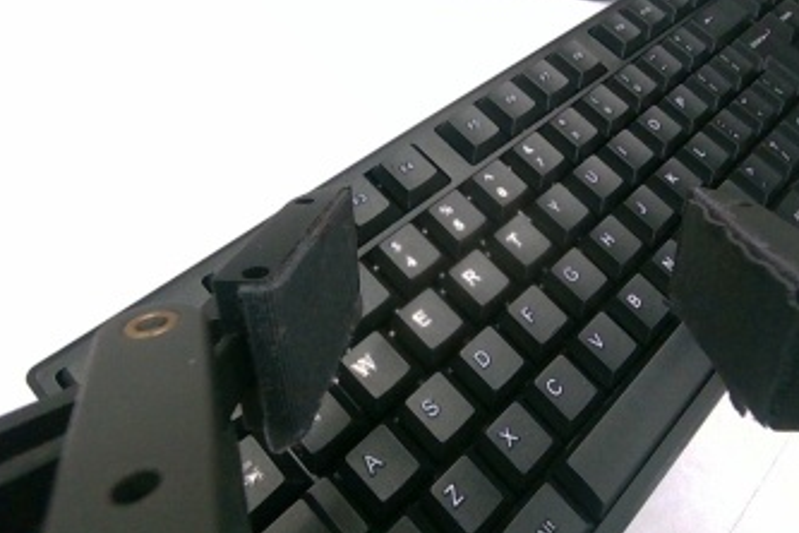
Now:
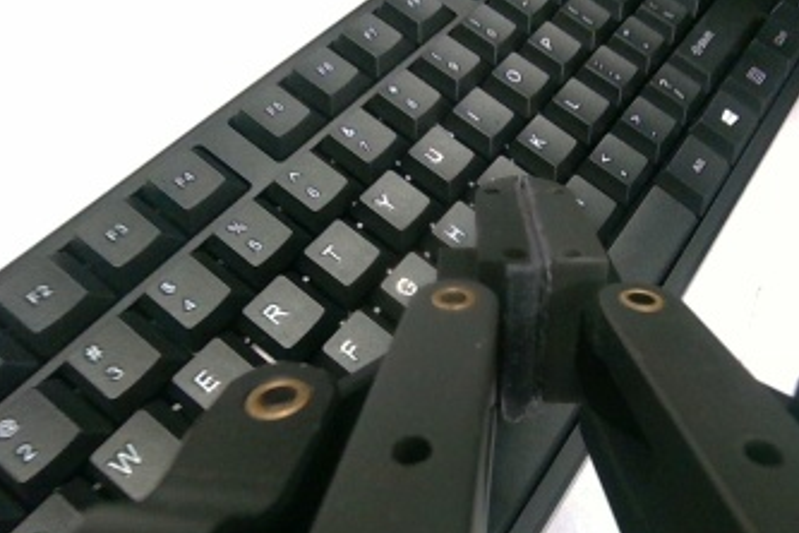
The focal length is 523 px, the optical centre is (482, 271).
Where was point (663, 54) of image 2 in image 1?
[773, 121]
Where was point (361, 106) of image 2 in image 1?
[536, 131]
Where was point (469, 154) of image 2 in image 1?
[618, 180]
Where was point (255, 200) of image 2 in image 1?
[458, 191]
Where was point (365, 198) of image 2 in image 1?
[540, 201]
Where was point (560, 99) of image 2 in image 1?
[689, 147]
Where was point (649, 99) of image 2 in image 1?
[760, 156]
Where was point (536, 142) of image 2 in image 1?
[670, 178]
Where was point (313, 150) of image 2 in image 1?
[500, 159]
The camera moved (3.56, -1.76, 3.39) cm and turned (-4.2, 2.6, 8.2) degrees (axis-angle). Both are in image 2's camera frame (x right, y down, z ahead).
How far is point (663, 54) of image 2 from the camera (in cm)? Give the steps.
Same point in image 1: (773, 121)
Lens distortion: small
Corrected for the turn = (773, 121) rotated by (4.2, -2.6, -8.2) degrees = (723, 44)
Shift in x = 723 - 663 = 60 px
Pixels from centre = 723 - 482 = 241 px
Depth = (focal length * move right - pixels from centre * move ahead) / shift = (523 * 3.56 - 241 * 3.39) / 60 = (1861.88 - 816.99) / 60 = 1044.89 / 60 = 17.4 cm
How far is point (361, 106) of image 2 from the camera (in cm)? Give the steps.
Same point in image 1: (536, 131)
Lens distortion: small
Corrected for the turn = (536, 131) rotated by (4.2, -2.6, -8.2) degrees = (489, 85)
Shift in x = 489 - 361 = 128 px
Pixels from centre = 489 - 482 = 7 px
Depth = (focal length * move right - pixels from centre * move ahead) / shift = (523 * 3.56 - 7 * 3.39) / 128 = (1861.88 - 23.73) / 128 = 1838.15 / 128 = 14.4 cm
